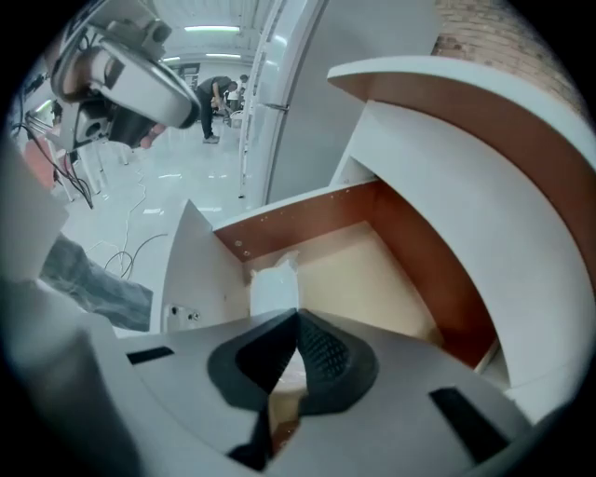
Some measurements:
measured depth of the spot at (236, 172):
151.4 centimetres
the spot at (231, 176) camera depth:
147.4 centimetres
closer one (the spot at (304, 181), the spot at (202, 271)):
the spot at (202, 271)
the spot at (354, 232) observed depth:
26.9 centimetres
